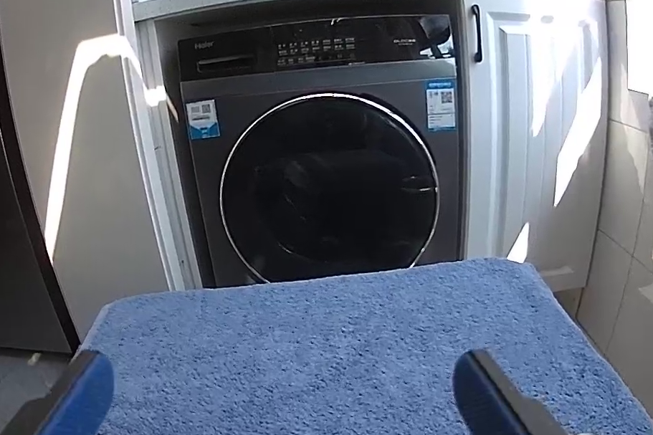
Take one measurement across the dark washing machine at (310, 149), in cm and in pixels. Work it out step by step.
Actual size ≈ 59.0 cm
Opposite edges: (192, 161), (459, 135)
Apparent size = √((459 - 192)² + (161 - 135)²) = 268 px
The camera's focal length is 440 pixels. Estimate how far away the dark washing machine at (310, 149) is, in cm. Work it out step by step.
Depth = focal length × actual size / apparent size = 440 × 59.0 / 268 = 96.9 cm
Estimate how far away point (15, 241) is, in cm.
104.7
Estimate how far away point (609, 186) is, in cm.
89.9
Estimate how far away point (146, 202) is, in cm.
92.4
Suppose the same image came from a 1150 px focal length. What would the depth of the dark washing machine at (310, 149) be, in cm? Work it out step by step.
Depth = focal length × actual size / apparent size = 1150 × 59.0 / 268 = 253.2 cm
